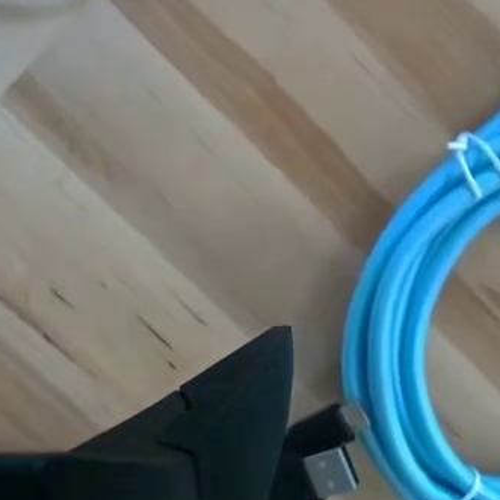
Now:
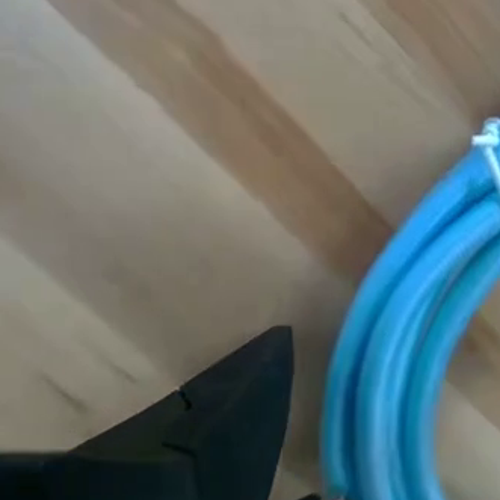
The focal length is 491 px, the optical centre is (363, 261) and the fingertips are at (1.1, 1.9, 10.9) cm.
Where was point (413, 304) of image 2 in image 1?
[407, 263]
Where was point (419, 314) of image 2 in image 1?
[413, 269]
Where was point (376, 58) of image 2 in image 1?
[382, 90]
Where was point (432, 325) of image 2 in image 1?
[422, 280]
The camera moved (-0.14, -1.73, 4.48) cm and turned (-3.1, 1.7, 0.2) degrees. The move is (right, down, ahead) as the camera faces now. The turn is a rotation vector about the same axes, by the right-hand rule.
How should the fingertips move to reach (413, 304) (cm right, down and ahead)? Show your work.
In image 1: (407, 263)
Lens distortion: small
With the camera's turn undone = (407, 263) rotated by (3.1, -1.7, -0.2) degrees = (392, 236)
Shift in y = 236 - 304 = -68 px
Pixels from centre = 236 - 261 = -25 px
Depth = (focal length × move down - pixels from centre × move ahead) / shift = (491 × (-1.73) - (-25) × 4.48) / (-68) = (-849.43 - (-112)) / (-68) = -737.43 / (-68) = 10.8 cm
Right of the camera = (x - centre x) × depth / focal length = (413 - 363) × 10.8 / 491 = 1.1 cm
Down from the camera = (y - centre y) × depth / focal length = (304 - 261) × 10.8 / 491 = 0.9 cm
Offset = (right, down, depth) - fingertips = (1.1, 0.9, 10.8) - (1.1, 1.9, 10.9) = (0.0, -1.0, -0.1) cm
If I closed now, would that point be between the fingertips? yes
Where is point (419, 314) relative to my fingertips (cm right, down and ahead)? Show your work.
In image 1: (413, 269)
Lens distortion: small
With the camera's turn undone = (413, 269) rotated by (3.1, -1.7, -0.2) degrees = (398, 242)
Shift in y = 242 - 314 = -72 px
Pixels from centre = 242 - 261 = -19 px
Depth = (focal length × move down - pixels from centre × move ahead) / shift = (491 × (-1.73) - (-19) × 4.48) / (-72) = (-849.43 - (-85.12)) / (-72) = -764.31 / (-72) = 10.6 cm
Right of the camera = (x - centre x) × depth / focal length = (419 - 363) × 10.6 / 491 = 1.2 cm
Down from the camera = (y - centre y) × depth / focal length = (314 - 261) × 10.6 / 491 = 1.1 cm
Offset = (right, down, depth) - fingertips = (1.2, 1.1, 10.6) - (1.1, 1.9, 10.9) = (0.1, -0.8, -0.3) cm
If I closed now, would that point be between the fingertips? yes
